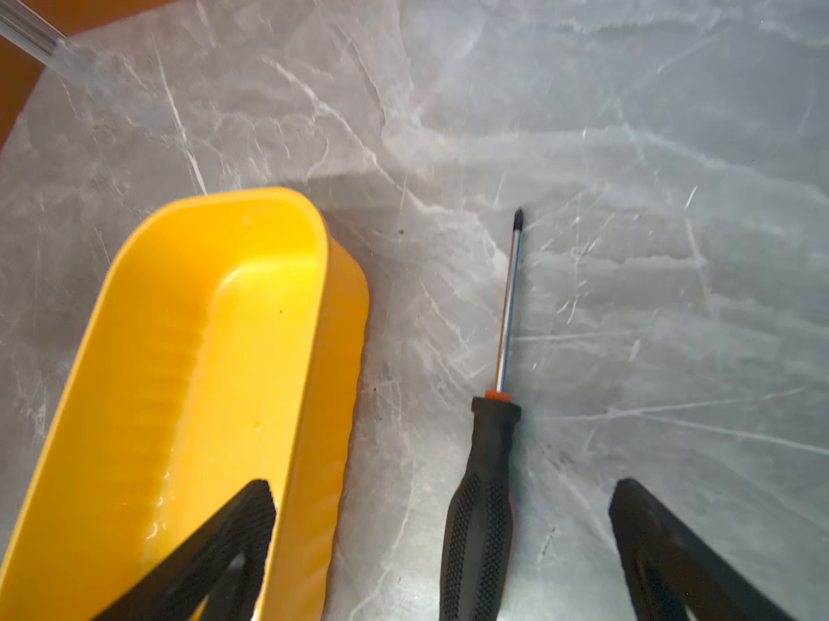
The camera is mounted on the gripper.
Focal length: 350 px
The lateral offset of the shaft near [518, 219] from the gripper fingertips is 4.2 centimetres to the right.
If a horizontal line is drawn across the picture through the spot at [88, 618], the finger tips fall above it.
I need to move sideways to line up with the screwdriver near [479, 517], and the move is 1.4 centimetres to the right.
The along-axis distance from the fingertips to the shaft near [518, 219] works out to 14.5 centimetres.
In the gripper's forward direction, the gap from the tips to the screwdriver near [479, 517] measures 3.5 centimetres.
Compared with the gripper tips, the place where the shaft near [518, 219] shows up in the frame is higher.
